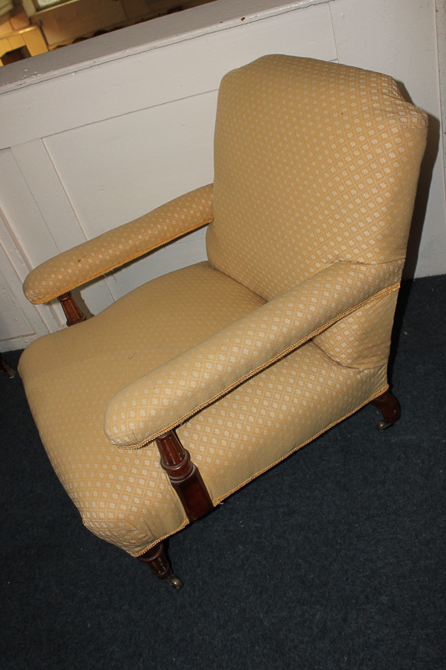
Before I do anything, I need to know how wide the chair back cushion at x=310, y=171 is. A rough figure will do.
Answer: ~455 millimeters
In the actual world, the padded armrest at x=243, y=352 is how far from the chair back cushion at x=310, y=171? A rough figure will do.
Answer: ~377 millimeters
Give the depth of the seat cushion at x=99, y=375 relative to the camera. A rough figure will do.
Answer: ~1276 millimeters
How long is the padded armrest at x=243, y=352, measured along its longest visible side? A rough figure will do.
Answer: ~554 millimeters
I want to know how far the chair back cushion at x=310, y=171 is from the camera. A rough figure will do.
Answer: ~1141 millimeters
